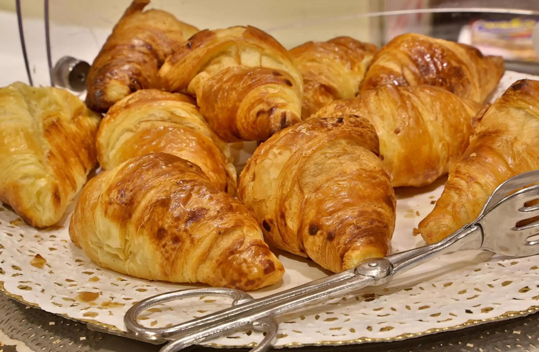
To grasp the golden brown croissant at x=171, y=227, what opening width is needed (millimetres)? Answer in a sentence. In reality, the golden brown croissant at x=171, y=227 is 67 millimeters wide.
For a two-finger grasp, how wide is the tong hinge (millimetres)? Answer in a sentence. The tong hinge is roughly 18 millimeters across.
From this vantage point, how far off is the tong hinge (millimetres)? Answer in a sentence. From where the picture was taken, the tong hinge is about 392 millimeters away.
